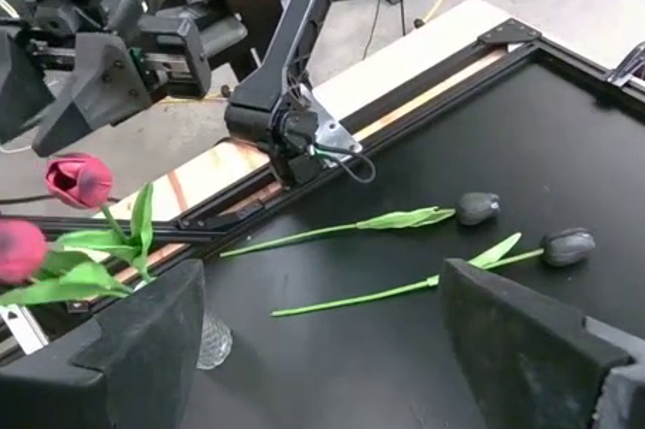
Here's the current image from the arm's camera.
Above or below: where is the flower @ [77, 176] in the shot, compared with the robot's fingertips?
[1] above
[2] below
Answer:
[1]
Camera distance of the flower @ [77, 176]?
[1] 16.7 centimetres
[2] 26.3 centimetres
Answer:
[2]
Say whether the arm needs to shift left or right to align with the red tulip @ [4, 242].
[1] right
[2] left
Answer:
[2]
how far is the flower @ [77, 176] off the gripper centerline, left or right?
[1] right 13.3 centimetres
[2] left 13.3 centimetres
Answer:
[2]
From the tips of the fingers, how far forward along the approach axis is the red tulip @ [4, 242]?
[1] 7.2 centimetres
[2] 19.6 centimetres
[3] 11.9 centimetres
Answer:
[3]
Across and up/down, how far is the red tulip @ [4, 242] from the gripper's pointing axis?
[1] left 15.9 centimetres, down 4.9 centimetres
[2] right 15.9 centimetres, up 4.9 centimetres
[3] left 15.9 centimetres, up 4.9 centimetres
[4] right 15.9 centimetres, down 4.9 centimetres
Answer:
[1]
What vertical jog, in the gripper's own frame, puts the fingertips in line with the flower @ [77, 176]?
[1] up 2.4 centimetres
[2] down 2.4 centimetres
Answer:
[2]
